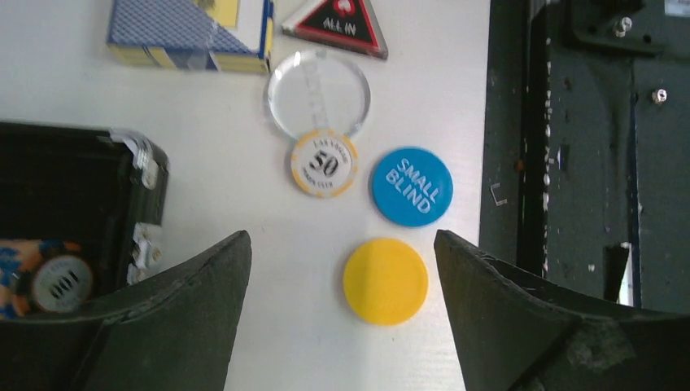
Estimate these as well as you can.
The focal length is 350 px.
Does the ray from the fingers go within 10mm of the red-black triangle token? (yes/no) No
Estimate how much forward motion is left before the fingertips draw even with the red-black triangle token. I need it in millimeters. 150mm
